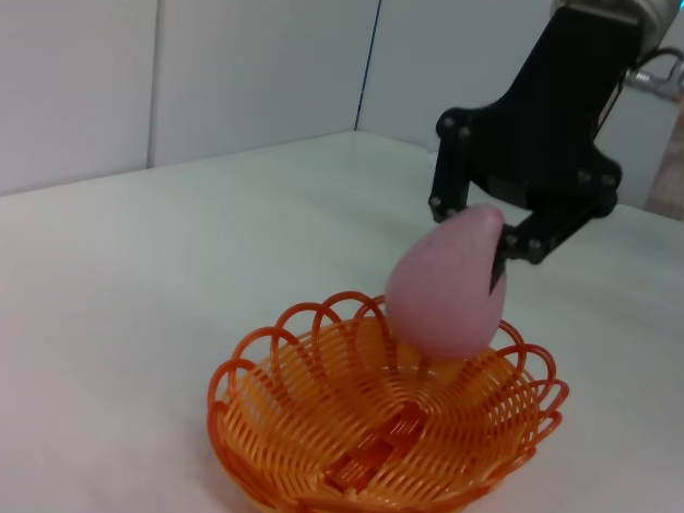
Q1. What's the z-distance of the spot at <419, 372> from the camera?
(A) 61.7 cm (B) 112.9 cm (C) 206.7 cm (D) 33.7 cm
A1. (D) 33.7 cm

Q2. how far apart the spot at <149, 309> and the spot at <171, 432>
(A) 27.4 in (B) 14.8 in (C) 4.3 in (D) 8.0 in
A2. (C) 4.3 in

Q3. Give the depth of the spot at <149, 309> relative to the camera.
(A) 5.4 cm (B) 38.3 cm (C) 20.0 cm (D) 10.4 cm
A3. (B) 38.3 cm

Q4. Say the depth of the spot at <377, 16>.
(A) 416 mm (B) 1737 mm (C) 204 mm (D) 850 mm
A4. (D) 850 mm

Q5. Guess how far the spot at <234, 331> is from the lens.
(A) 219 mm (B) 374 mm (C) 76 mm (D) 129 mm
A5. (B) 374 mm

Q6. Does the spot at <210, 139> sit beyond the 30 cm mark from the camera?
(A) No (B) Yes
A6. (B) Yes

